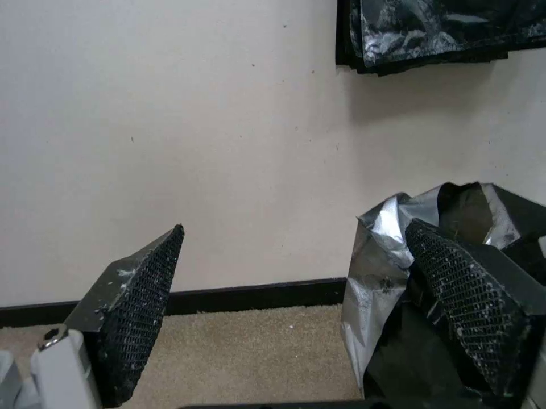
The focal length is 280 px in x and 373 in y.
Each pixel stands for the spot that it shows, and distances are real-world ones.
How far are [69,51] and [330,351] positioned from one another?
67.0 cm

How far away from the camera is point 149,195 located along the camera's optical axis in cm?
60.3

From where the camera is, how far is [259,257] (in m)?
0.637

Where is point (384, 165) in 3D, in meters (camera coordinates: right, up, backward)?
(0.220, 0.063, -0.544)

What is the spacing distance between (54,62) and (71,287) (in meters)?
0.426

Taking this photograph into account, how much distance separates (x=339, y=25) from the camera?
18.32 inches

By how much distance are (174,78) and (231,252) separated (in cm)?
29.9

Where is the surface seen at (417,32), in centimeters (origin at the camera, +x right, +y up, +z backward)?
(20.2, 18.4, -38.2)

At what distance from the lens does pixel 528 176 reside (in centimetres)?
52.9

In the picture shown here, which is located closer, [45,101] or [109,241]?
[45,101]

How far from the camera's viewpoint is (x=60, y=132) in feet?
1.857

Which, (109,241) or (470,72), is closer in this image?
(470,72)

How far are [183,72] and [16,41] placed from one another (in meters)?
0.312

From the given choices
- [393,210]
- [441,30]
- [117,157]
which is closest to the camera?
[393,210]

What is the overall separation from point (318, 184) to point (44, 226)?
0.645 metres

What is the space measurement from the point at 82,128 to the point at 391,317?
617 mm

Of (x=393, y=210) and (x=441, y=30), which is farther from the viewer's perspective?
(x=441, y=30)

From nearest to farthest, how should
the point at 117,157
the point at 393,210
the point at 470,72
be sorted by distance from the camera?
the point at 393,210
the point at 470,72
the point at 117,157

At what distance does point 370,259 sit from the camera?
0.318m

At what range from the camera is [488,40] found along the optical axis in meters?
0.376

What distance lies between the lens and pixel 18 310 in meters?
0.759

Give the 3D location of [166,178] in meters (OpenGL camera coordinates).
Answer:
(-0.224, 0.047, -0.586)

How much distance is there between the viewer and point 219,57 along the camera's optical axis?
1.634 feet
